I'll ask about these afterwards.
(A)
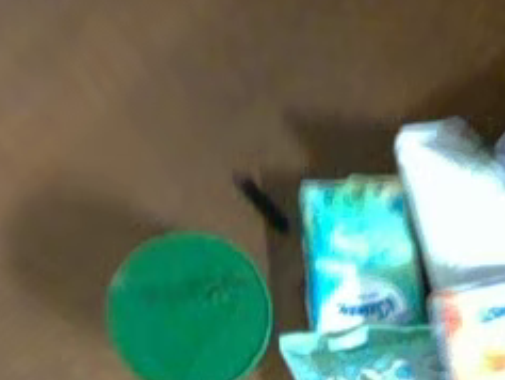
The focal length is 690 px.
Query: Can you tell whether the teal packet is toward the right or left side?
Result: Right
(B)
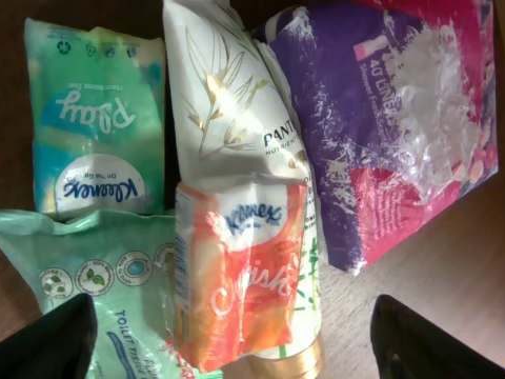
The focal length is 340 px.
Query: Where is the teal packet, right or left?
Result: Left
